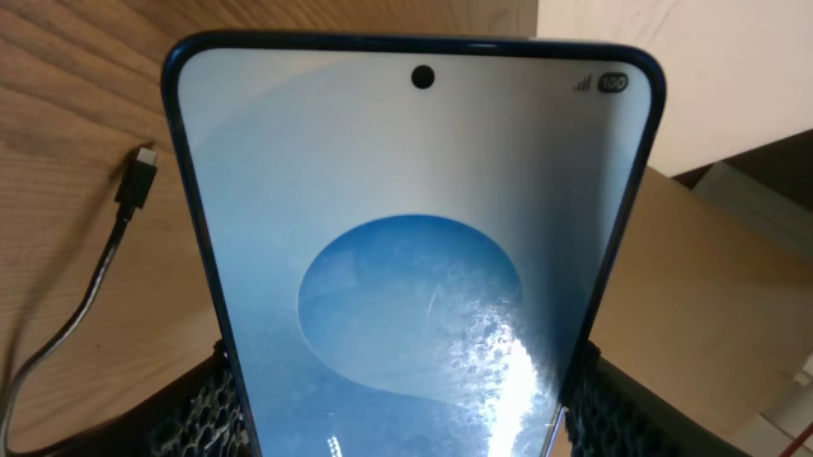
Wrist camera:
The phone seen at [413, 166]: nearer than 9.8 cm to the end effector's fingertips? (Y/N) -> Y.
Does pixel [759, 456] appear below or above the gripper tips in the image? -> Below.
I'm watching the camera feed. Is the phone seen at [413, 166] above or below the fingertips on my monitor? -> Above.
